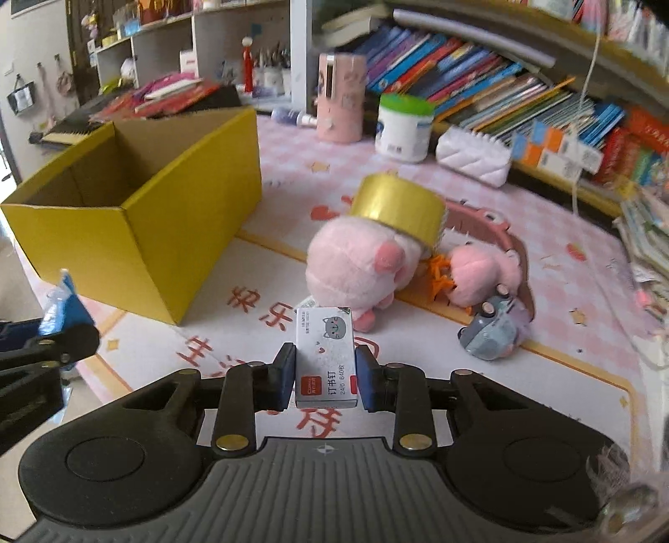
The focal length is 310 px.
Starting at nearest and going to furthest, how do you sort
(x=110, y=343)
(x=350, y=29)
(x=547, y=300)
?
(x=110, y=343) → (x=547, y=300) → (x=350, y=29)

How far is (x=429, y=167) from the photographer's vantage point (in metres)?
0.47

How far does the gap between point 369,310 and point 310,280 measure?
0.165ft

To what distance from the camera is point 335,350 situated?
14.1 centimetres

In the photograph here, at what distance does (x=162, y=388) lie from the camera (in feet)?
0.25

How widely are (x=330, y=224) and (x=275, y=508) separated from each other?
0.20 metres

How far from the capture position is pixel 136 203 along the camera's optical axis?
165mm

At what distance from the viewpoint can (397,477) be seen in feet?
0.15

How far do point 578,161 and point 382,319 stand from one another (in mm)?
484

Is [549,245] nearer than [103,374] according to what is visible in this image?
No

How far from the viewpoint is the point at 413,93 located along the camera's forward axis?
53.0 cm

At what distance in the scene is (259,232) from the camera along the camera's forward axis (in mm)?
329

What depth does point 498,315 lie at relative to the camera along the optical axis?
0.21 m

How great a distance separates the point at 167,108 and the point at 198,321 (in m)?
0.57

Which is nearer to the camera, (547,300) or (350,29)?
(547,300)

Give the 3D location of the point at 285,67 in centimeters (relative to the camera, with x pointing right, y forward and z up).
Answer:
(-10.4, 71.1, 57.6)

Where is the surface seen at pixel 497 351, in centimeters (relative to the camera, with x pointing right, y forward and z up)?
(13.1, 20.5, -5.6)

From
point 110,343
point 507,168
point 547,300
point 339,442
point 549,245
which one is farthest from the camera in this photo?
point 507,168

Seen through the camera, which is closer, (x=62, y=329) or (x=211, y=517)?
(x=211, y=517)

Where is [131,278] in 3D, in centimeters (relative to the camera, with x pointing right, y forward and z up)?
(-14.5, 20.3, -0.1)

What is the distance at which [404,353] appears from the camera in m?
0.23

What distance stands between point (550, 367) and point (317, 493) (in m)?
0.27

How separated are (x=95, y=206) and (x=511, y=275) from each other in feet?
1.65
